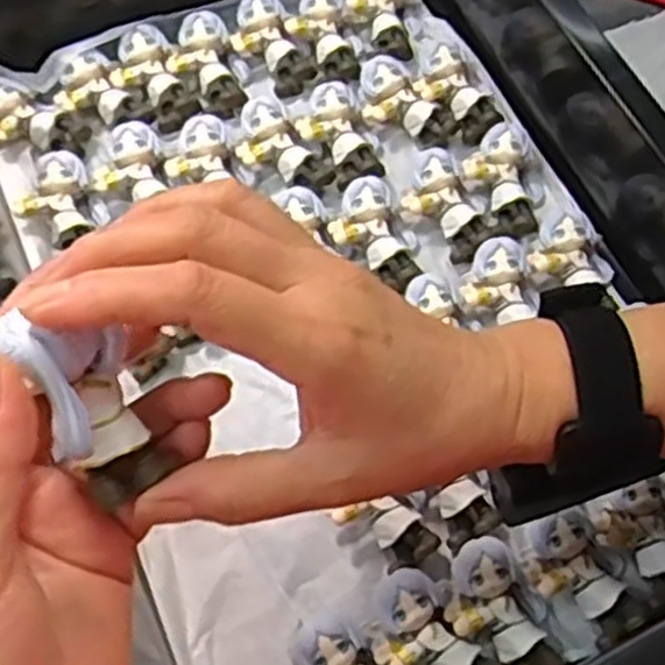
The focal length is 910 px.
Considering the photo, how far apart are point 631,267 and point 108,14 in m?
0.314

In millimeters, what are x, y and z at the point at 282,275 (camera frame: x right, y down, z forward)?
(-13, -16, 261)

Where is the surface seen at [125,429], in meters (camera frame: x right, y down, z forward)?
(-0.058, 0.027, 0.268)

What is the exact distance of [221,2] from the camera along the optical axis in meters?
0.514

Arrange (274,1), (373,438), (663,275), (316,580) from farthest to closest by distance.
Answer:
(274,1) → (663,275) → (316,580) → (373,438)

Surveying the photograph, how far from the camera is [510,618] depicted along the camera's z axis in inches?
14.27

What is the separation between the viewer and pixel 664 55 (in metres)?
0.500

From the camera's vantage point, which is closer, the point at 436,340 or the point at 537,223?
the point at 436,340

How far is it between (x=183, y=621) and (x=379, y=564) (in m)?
0.083

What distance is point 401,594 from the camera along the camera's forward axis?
367mm

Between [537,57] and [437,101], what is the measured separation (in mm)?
62

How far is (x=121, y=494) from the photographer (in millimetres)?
270

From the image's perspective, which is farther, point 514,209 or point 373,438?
point 514,209

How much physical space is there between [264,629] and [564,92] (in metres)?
0.314

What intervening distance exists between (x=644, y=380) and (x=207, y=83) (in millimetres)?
311

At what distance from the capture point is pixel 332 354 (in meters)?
0.252

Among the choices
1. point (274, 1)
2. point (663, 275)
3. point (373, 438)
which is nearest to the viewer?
point (373, 438)

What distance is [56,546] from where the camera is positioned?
27.4 centimetres

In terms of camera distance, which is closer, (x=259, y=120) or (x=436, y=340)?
(x=436, y=340)

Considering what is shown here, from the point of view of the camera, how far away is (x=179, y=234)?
252 mm

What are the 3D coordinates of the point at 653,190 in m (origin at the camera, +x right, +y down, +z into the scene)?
(0.162, -0.072, 0.443)

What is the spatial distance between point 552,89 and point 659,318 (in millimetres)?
232

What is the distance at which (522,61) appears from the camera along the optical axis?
0.499 metres
